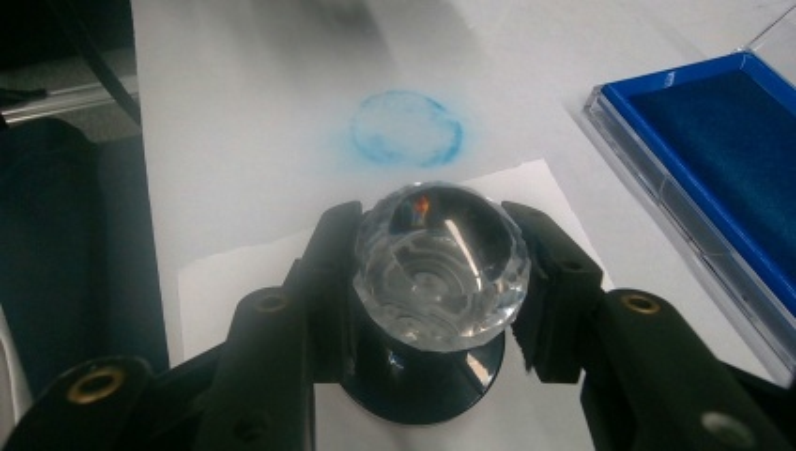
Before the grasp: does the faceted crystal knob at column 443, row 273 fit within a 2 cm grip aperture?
no
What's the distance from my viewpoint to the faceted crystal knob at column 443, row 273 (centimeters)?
8.2 cm or so.
